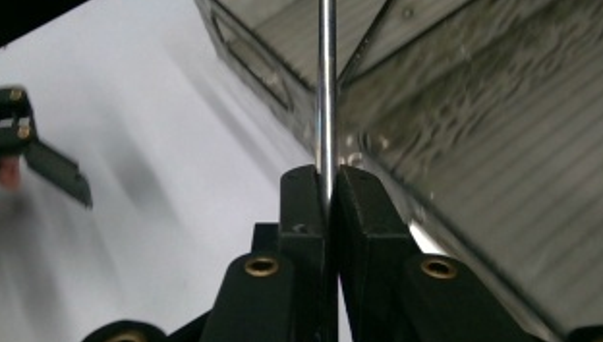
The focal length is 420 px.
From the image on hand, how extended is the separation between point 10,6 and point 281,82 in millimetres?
432

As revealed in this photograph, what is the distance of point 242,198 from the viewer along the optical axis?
0.255 meters

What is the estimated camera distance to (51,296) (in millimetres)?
241

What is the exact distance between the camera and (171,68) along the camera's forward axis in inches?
12.66

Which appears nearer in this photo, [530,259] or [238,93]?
[530,259]

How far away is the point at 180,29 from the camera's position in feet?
1.127

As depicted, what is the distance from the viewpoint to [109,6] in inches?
14.78

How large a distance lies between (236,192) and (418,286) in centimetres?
19.9

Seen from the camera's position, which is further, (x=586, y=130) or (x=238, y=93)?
(x=238, y=93)

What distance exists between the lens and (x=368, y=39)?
30.4 centimetres

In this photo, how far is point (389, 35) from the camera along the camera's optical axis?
302 mm

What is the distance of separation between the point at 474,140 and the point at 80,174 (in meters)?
0.219

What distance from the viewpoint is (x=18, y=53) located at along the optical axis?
36.1 cm

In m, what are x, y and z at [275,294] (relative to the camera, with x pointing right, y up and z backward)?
(-0.004, -0.019, -0.065)

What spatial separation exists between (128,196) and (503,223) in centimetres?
22.3

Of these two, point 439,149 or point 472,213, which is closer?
point 472,213

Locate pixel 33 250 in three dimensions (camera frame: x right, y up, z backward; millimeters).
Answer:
(-171, -51, -258)

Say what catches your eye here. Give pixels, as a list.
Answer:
- metal chopstick [323,60]
